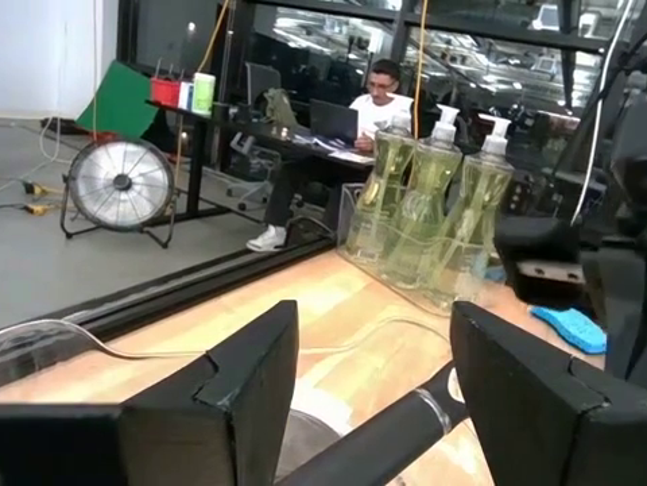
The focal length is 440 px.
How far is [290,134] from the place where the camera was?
95.13 inches

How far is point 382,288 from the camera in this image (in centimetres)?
61.3

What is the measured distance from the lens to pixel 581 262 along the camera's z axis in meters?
0.230

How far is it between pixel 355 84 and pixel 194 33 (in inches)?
68.64

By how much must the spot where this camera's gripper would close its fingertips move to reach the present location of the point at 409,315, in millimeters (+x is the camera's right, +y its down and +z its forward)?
(95, 71, 441)

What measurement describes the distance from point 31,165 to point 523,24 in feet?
12.746

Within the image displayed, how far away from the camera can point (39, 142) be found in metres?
4.109

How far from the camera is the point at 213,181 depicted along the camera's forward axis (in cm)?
385.1

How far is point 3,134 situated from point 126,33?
1.539m

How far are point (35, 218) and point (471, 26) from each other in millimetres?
3258

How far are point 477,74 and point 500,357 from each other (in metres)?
3.682

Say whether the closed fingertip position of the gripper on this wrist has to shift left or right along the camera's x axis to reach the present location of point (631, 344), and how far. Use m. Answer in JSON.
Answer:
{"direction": "right", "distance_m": 0.125}

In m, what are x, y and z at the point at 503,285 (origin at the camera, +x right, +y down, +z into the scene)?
(0.301, 0.071, 0.717)

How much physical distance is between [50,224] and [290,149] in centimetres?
149.4

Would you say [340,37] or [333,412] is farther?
[340,37]

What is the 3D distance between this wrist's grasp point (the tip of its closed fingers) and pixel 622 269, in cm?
16.8

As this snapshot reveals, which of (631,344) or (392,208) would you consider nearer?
(631,344)

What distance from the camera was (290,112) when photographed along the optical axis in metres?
2.902

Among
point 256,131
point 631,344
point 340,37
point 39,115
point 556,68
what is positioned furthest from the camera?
point 39,115

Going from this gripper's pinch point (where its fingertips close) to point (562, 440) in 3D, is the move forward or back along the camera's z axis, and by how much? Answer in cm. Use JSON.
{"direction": "back", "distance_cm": 4.9}

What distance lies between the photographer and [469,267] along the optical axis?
0.578m

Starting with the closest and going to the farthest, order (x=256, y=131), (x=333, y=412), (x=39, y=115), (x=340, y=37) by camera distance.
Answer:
(x=333, y=412), (x=256, y=131), (x=340, y=37), (x=39, y=115)

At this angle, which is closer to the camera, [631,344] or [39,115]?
[631,344]

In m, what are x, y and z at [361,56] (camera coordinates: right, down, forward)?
(0.323, -1.556, 3.632)

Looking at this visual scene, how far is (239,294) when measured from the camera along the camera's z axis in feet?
1.660

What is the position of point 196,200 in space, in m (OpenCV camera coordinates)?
(-0.866, -0.289, 3.002)

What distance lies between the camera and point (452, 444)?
1.147 ft
